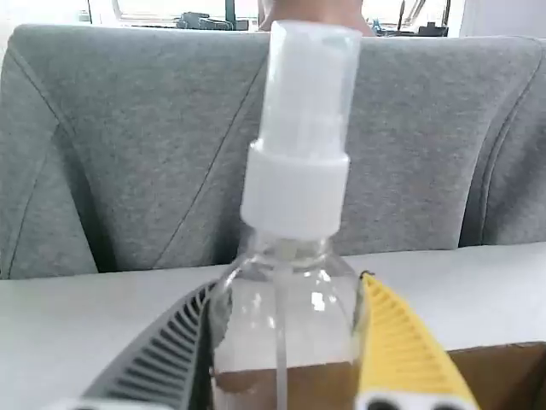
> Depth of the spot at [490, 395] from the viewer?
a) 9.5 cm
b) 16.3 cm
b
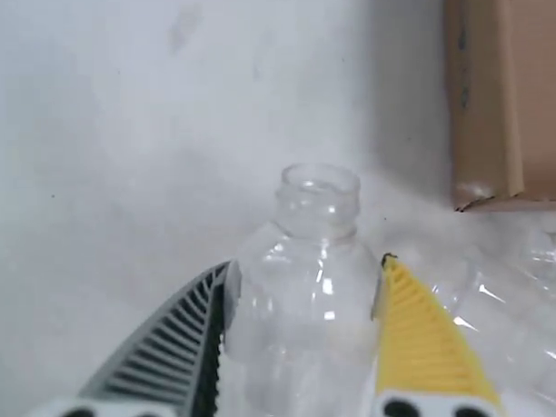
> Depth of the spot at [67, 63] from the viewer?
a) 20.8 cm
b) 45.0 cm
a
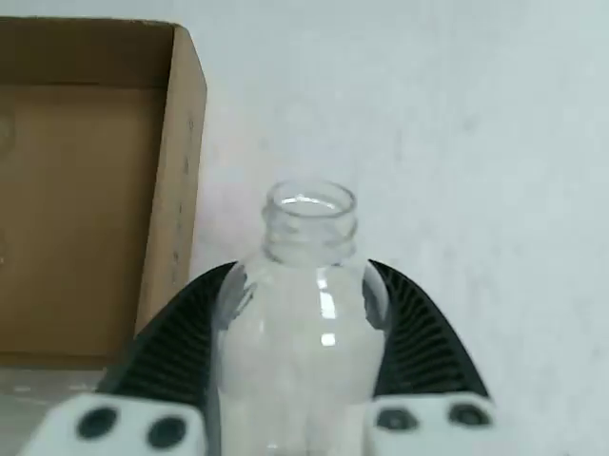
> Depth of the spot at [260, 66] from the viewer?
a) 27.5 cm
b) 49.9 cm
a
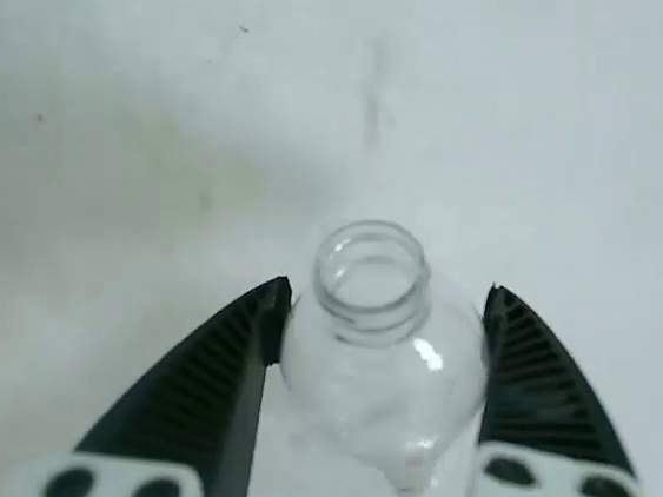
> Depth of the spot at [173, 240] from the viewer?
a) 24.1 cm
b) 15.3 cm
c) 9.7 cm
b
